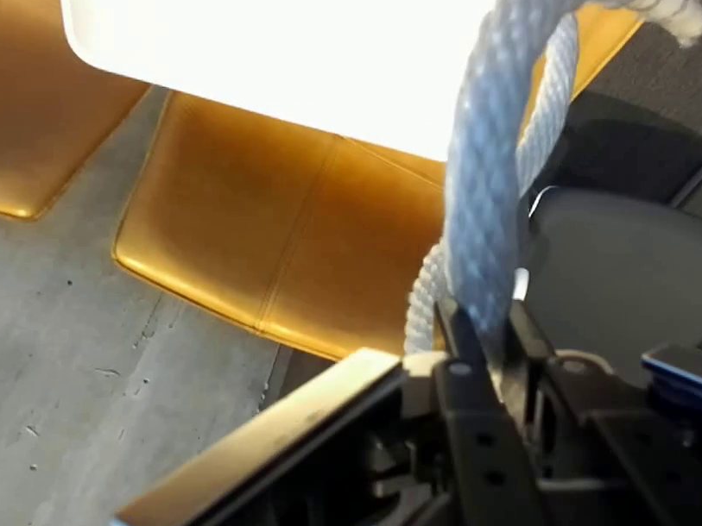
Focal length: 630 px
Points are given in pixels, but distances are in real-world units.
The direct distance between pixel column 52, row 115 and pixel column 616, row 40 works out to 0.58 m.
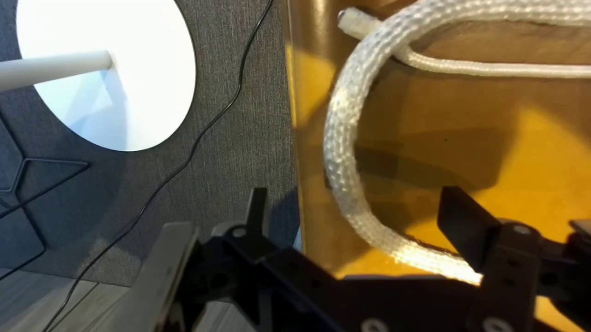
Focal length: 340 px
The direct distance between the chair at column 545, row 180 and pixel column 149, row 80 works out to 1.05 m.
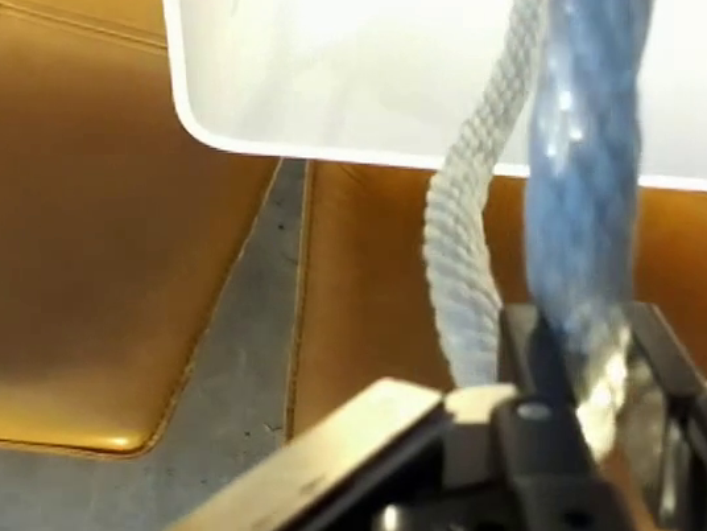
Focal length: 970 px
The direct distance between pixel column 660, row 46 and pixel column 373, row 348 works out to 0.23 m.
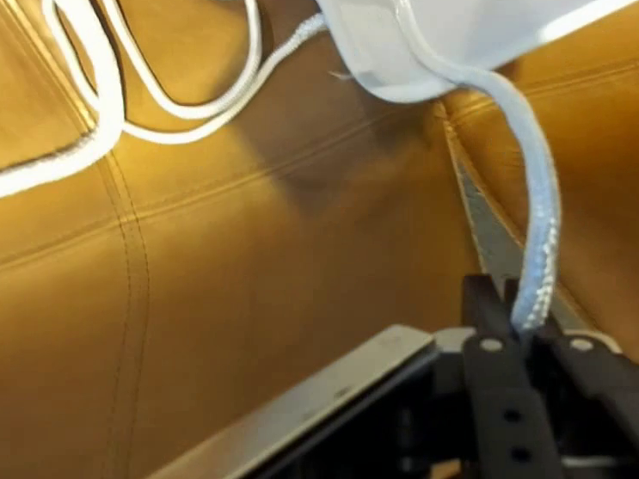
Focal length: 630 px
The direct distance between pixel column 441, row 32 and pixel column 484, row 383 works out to 0.14 m.
